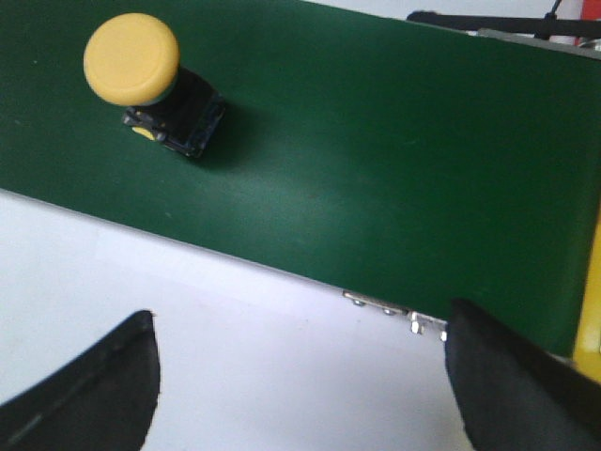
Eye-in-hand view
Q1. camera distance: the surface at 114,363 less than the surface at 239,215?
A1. yes

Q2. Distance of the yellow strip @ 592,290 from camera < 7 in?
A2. no

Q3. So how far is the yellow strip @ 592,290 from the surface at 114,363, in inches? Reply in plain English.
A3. The yellow strip @ 592,290 and the surface at 114,363 are 9.0 in apart.

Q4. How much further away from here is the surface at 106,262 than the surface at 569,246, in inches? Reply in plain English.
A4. The surface at 106,262 is farther from the camera than the surface at 569,246 by 3.6 in.

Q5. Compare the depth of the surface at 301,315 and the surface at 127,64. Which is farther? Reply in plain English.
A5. For the surface at 301,315 versus the surface at 127,64, the deeper object is the surface at 301,315.

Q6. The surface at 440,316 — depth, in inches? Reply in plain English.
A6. The range from the camera to the surface at 440,316 is 9.0 in.

